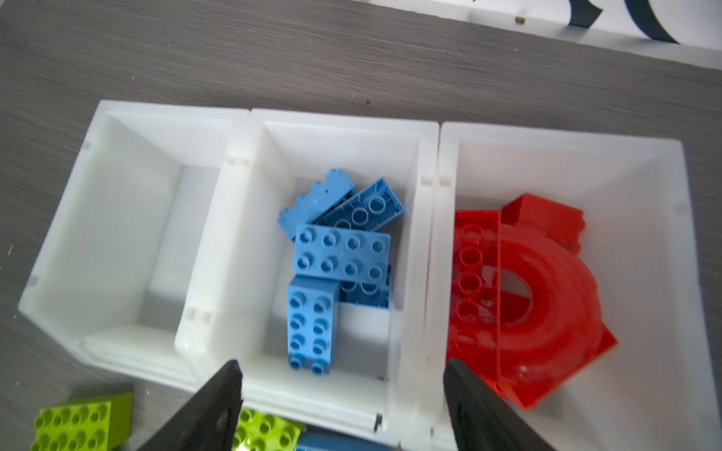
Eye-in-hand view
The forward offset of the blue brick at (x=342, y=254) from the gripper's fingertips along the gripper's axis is 8 centimeters.
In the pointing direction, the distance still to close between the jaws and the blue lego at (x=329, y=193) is 12 centimeters.
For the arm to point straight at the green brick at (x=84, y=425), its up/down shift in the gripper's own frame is 13 centimeters down.
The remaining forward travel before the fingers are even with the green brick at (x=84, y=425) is 5 centimeters.
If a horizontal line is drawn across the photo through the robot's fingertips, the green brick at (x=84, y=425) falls below it.
